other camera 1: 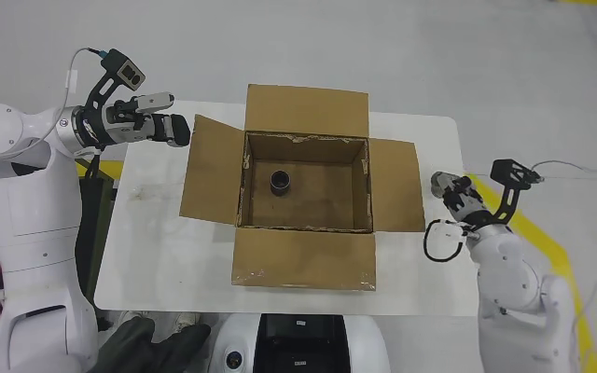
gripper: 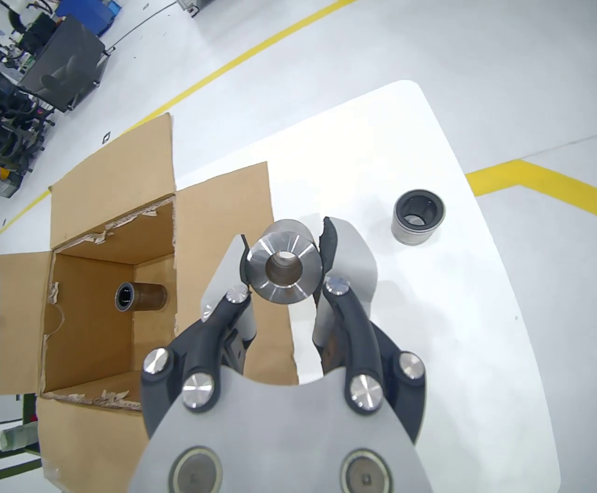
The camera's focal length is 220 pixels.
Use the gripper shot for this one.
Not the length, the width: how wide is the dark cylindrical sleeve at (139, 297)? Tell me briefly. About 4.9 cm across.
